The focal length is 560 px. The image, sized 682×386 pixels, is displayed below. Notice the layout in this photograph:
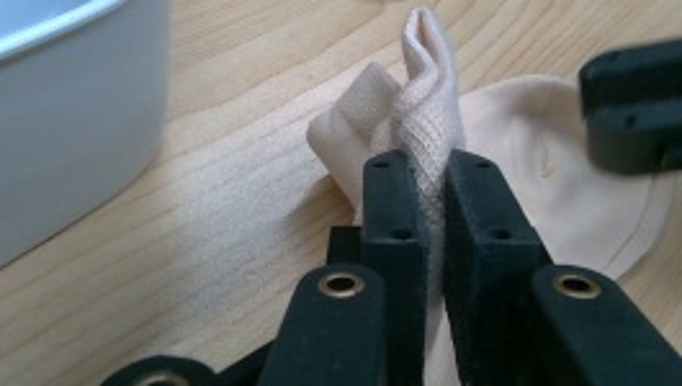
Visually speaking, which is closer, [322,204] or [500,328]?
[500,328]

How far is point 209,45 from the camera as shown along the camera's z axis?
0.665 feet

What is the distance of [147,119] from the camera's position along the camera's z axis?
0.481 ft

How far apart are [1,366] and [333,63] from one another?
14.2 centimetres

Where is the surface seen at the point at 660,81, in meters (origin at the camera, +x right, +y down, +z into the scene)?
(0.091, -0.032, 0.152)

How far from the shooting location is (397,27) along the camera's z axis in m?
0.232

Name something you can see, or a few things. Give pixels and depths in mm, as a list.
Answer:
- cream sock (431, 101): 99 mm

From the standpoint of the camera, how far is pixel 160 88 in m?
0.145

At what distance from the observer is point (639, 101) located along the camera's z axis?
0.515 ft

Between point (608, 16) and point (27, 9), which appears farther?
point (608, 16)

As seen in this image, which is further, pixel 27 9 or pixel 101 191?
pixel 27 9

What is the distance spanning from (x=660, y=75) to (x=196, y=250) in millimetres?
141

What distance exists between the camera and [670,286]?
0.650 ft

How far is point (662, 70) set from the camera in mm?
150

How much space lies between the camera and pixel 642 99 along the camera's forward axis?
156mm

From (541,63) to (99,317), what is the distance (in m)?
0.202

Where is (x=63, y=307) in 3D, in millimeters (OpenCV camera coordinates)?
(-71, 29, 148)
